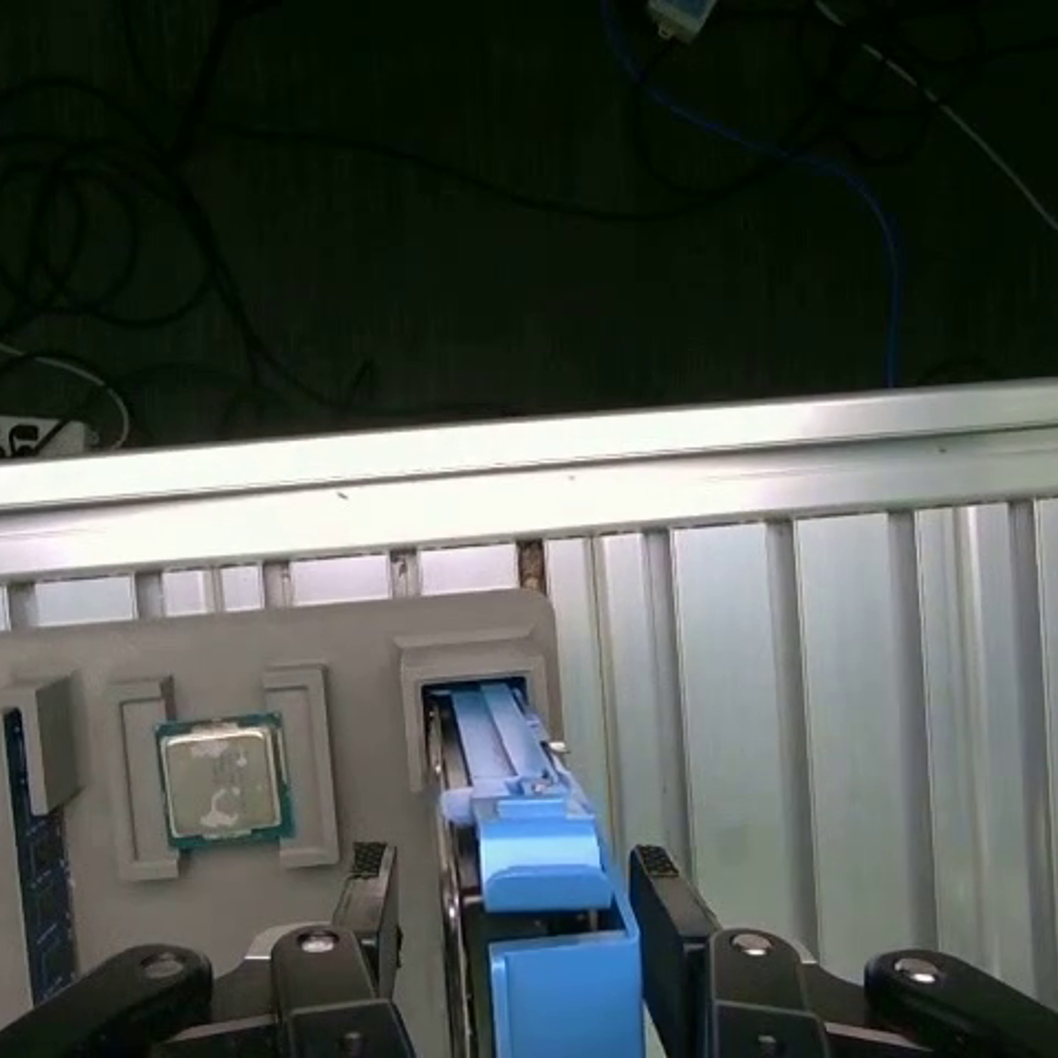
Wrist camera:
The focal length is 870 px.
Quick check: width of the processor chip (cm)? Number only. 3.6
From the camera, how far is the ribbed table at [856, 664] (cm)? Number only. 27.9
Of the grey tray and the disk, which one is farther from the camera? grey tray
